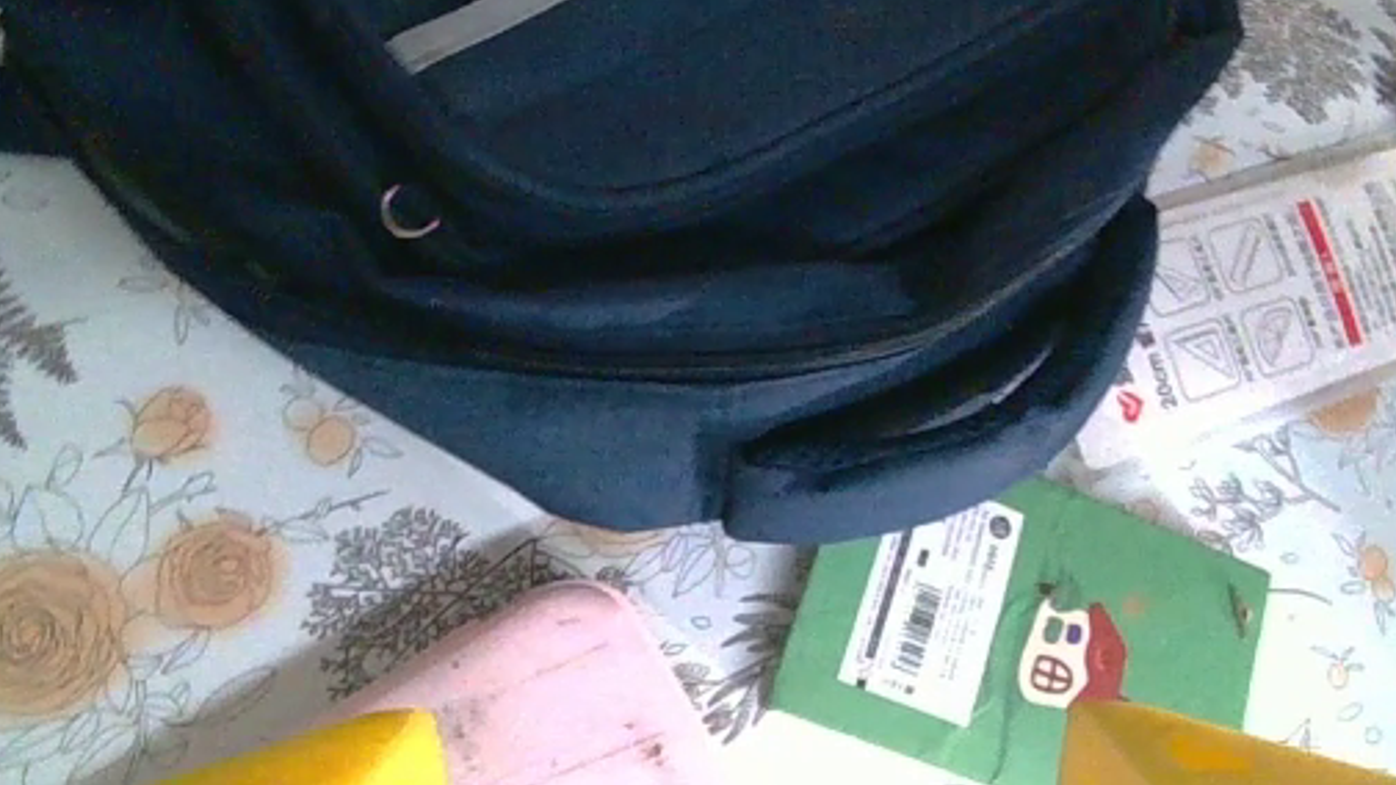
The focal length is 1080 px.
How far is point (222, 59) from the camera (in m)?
0.247
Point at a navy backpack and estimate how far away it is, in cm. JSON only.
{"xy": [667, 31], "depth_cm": 24.9}
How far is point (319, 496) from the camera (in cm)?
28.0
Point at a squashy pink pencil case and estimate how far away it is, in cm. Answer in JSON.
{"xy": [565, 775], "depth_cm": 25.4}
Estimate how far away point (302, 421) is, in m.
0.282
